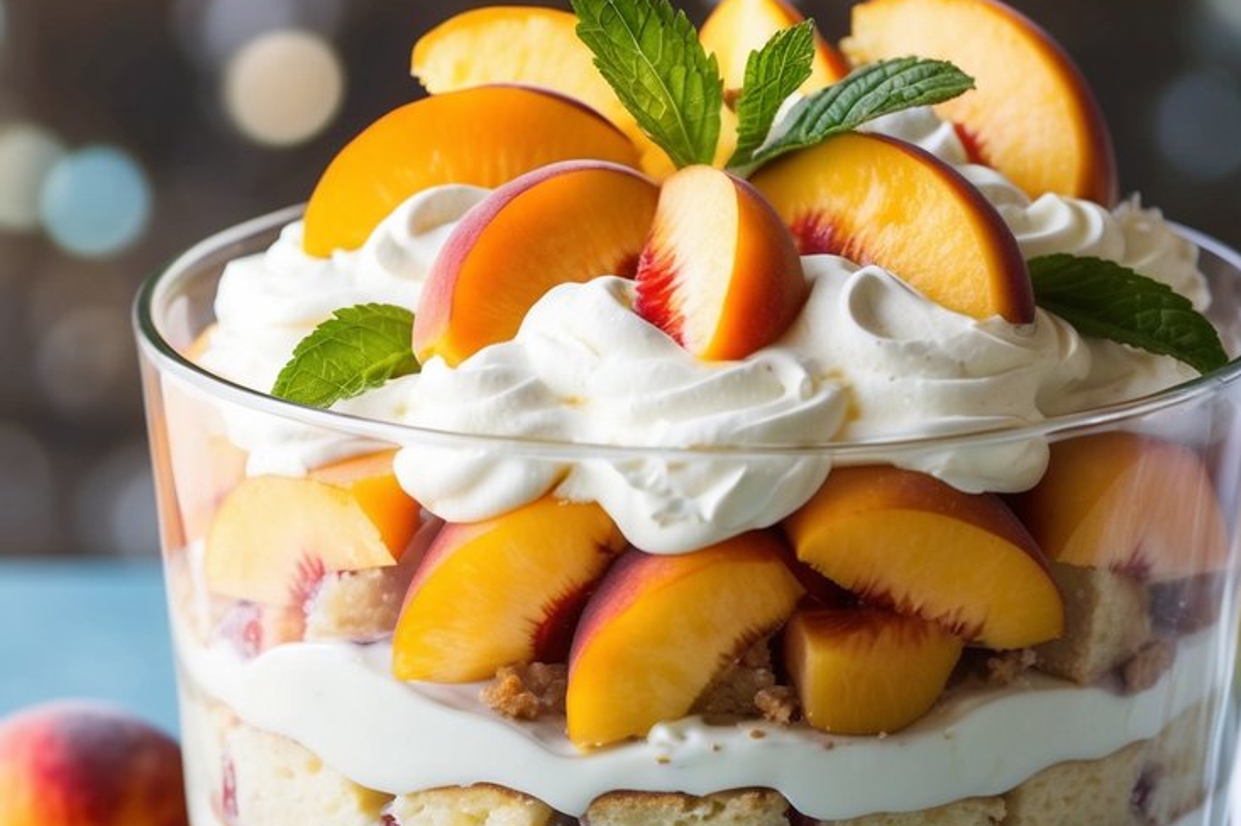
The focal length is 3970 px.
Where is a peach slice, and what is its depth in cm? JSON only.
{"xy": [451, 154], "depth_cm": 66.2}
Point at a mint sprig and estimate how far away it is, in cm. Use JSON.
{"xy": [649, 56], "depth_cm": 65.7}
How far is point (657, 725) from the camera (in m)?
0.595
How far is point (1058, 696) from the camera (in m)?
0.613
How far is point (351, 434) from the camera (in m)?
0.599
